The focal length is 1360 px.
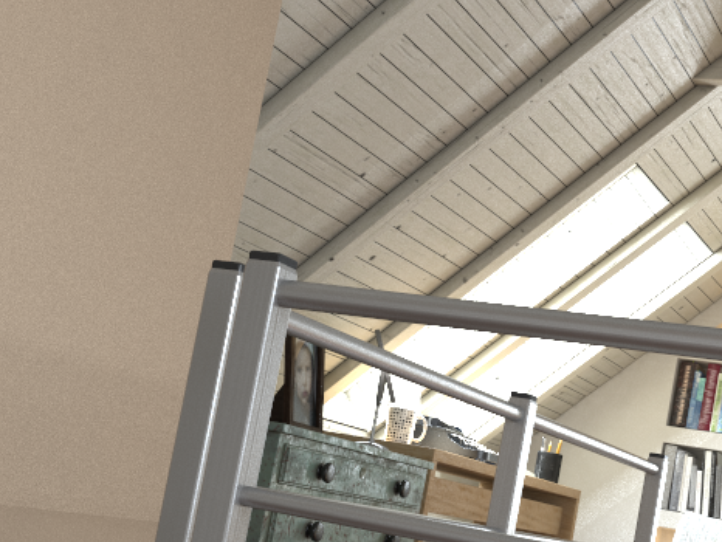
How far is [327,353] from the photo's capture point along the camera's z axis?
383 cm

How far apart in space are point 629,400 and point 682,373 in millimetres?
227

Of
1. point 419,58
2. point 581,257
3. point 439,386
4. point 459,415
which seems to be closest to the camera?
point 439,386

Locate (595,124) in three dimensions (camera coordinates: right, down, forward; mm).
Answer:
(606, -375, 3533)

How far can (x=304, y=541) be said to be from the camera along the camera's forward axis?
118 inches

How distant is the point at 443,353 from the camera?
14.4ft

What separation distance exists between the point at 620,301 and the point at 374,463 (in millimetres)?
1834

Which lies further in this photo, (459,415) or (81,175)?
(459,415)

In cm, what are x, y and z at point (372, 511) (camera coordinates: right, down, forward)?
(1, 19, 105)

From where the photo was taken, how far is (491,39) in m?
2.99

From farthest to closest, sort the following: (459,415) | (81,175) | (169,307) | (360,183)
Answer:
(459,415) → (360,183) → (169,307) → (81,175)

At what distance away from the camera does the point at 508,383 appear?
4.96 meters

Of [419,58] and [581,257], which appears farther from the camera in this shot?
[581,257]

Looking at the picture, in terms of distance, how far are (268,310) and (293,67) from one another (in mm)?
1659

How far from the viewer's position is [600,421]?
528cm

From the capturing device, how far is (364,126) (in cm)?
301

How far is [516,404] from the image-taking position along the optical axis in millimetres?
1887

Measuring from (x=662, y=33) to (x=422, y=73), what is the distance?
0.73 metres

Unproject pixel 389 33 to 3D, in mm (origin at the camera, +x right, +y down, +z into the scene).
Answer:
(58, -460, 2713)

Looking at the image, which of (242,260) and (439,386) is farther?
(242,260)

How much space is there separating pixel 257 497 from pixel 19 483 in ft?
2.72

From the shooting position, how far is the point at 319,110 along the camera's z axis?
2876 millimetres

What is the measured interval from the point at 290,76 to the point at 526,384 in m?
2.45
